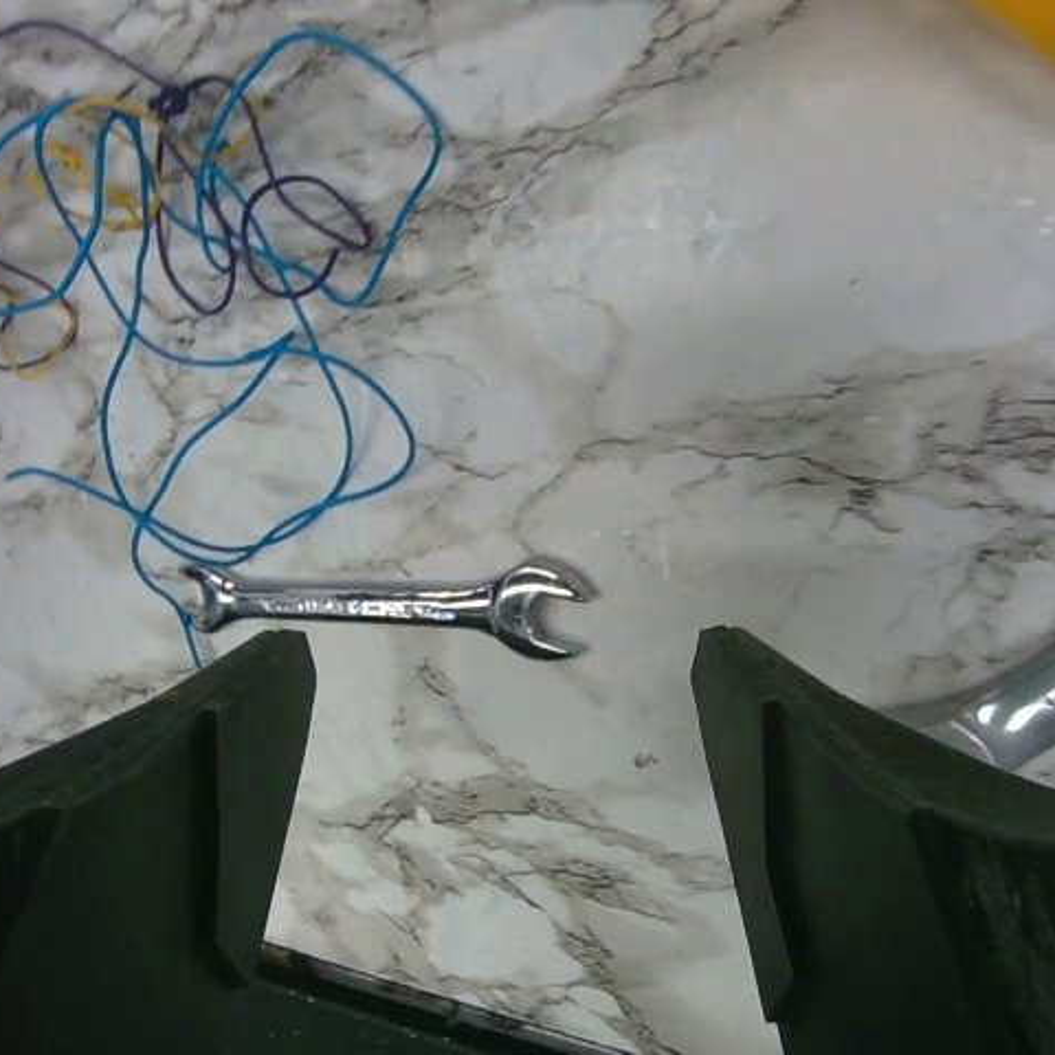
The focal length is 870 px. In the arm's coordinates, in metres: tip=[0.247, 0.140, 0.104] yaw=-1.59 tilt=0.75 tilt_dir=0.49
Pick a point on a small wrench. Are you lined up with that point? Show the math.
Small wrench: at (502, 605)
Where the gripper would land, going straight down: (650, 533)
Offset right in the image ≈ -0.043 m
Offset up in the image ≈ -0.024 m
Image right, in the arm's axes = (cos(yaw), sin(yaw)) = (cos(-1.59), sin(-1.59)) = (-0.019, -1.000)
Image up, in the arm's axes = (-sin(yaw), cos(yaw)) = (1.000, -0.019)
Move = offset right × image right + offset up × image up = -0.043 × (-0.019, -1.000) + (-0.024) × (1.000, -0.019) = (-0.023, 0.043) m
Target = tip + move = (0.247, 0.140) + (-0.023, 0.043) = (0.224, 0.183) m
Length of the move = √((-0.023)² + 0.043²) = 0.049 m
Lined up (within 0.02 m)? 0.049 ≥ 0.02, so no
